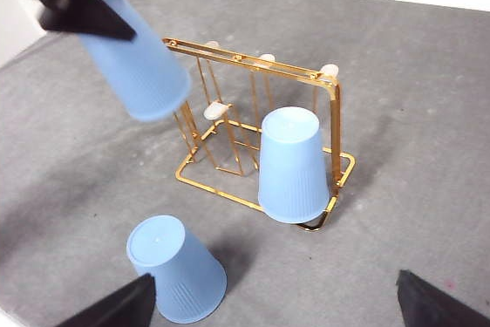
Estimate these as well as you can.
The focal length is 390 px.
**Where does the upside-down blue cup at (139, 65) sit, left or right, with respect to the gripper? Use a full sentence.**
In the photo, the upside-down blue cup at (139, 65) is found to the left of the gripper.

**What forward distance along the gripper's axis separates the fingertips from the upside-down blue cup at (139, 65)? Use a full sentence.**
Along where the gripper points, the separation between its tips and the upside-down blue cup at (139, 65) is 27.8cm.

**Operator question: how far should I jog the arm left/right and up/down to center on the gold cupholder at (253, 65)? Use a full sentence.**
Lining the jaws up with the gold cupholder at (253, 65) requires a translation of 2.4cm left and 4.5cm up.

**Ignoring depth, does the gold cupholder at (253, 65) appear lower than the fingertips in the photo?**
No.

